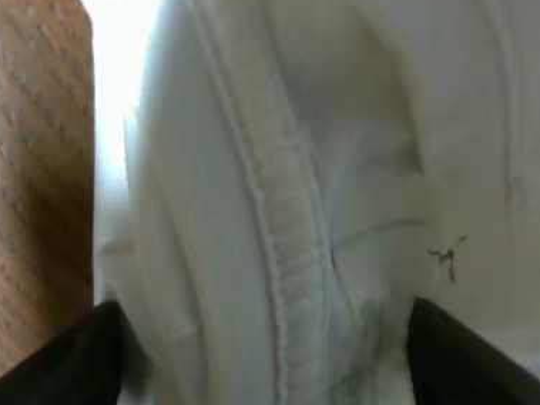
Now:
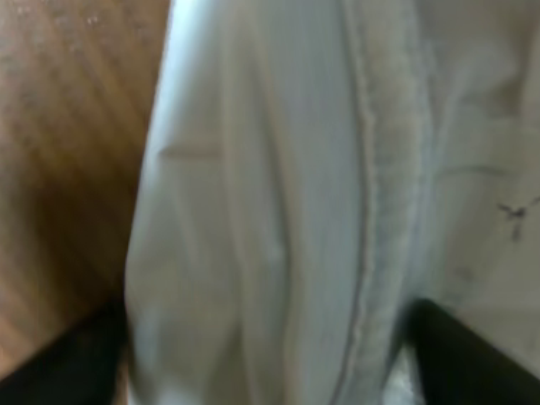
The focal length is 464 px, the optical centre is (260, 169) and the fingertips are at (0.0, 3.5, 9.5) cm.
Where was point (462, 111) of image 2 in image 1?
[360, 178]
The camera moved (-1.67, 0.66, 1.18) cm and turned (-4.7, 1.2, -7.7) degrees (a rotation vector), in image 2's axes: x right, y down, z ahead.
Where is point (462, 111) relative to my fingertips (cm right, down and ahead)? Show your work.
Same point in image 1: (360, 178)
Lens distortion: small
Corrected for the turn = (360, 178) rotated by (4.7, -1.2, 7.7) degrees = (350, 153)
Disparity in x = 350 - 462 = -112 px
Pixels from centre = 350 - 260 = 90 px
Depth = (focal length * move right - pixels from centre * move ahead) / disparity = (464 * (-1.67) - 90 * 1.18) / (-112) = (-774.88 - 106.2) / (-112) = -881.08 / (-112) = 7.9 cm
Right of the camera = (x - centre x) * depth / focal length = (462 - 260) * 7.9 / 464 = 3.4 cm
Down from the camera = (y - centre y) * depth / focal length = (111 - 169) * 7.9 / 464 = -1.0 cm
Offset = (right, down, depth) - fingertips = (3.4, -1.0, 7.9) - (0.0, 3.5, 9.5) = (3.4, -4.5, -1.6) cm
Between the fingers? no
